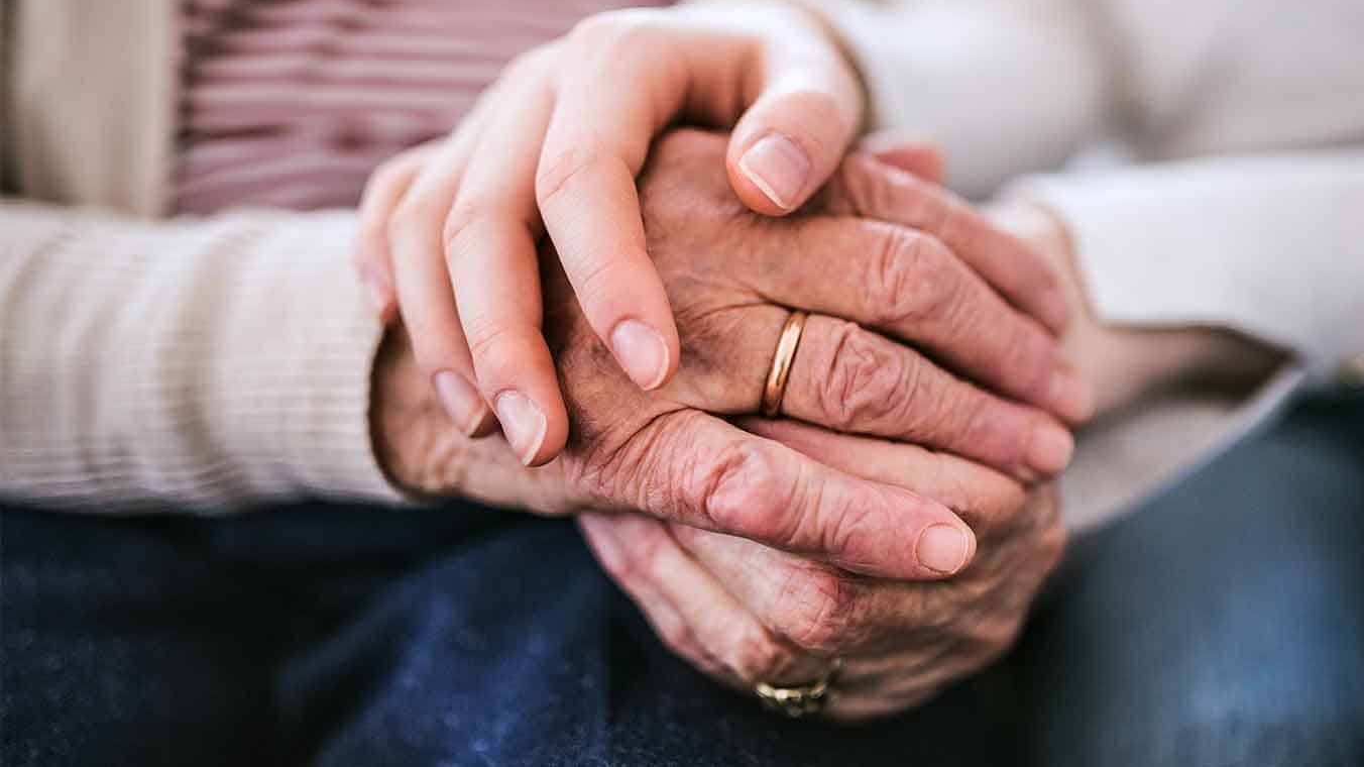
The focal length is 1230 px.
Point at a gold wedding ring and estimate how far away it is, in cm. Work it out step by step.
Location: (781, 364)
Opposite edges: (766, 416), (798, 312)
Size in pixels = sqrt((798 - 766)**2 + (416 - 312)**2) = 109 px
Real size ~ 2.0 cm
Distance = focal length * real size / size in pixels = 1230 * 2.0 / 109 = 22.6 cm
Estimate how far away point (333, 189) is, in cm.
31.6
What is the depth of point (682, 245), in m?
0.233
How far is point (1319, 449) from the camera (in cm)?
32.7
